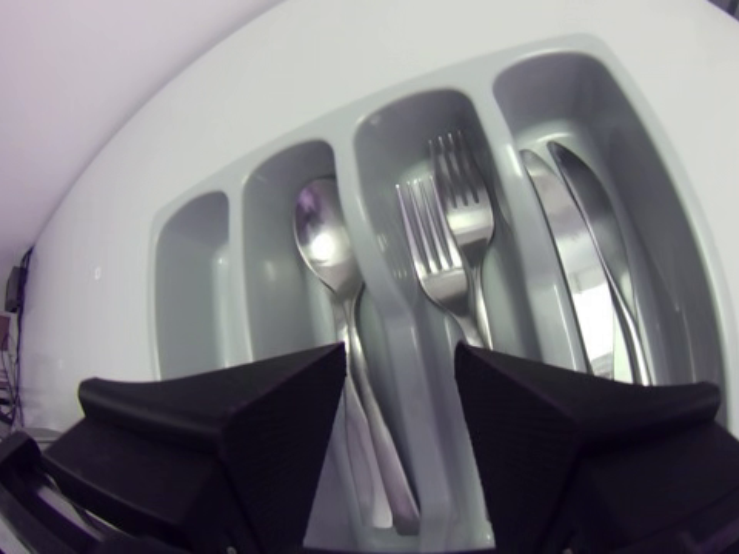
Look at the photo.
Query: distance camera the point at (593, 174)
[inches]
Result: 5.9in
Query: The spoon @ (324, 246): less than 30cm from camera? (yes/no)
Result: yes
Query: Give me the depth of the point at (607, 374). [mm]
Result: 129mm
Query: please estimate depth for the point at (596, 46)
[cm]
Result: 10.7cm
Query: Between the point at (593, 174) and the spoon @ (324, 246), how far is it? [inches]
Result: 5.8in
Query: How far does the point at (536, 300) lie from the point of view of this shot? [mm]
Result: 133mm
